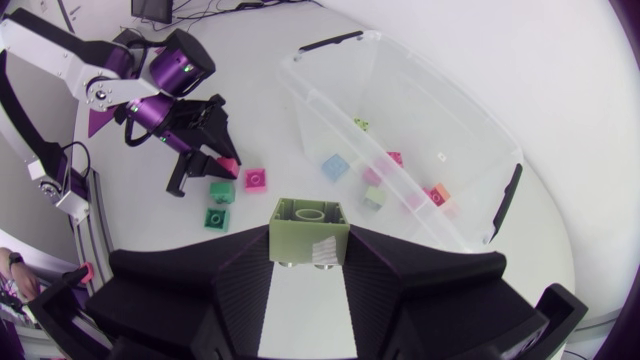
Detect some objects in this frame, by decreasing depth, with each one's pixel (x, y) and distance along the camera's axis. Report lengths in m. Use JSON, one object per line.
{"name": "clear plastic bin", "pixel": [423, 162], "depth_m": 0.350}
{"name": "pink block", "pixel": [255, 179], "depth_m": 0.340}
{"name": "pink block", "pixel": [230, 164], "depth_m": 0.334}
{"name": "pink block", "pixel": [434, 195], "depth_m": 0.333}
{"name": "teal green block", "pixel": [221, 192], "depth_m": 0.311}
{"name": "teal green block", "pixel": [215, 219], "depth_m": 0.310}
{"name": "light blue block", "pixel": [335, 167], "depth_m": 0.301}
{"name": "pink block", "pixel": [370, 176], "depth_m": 0.225}
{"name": "teal green block", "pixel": [295, 225], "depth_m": 0.088}

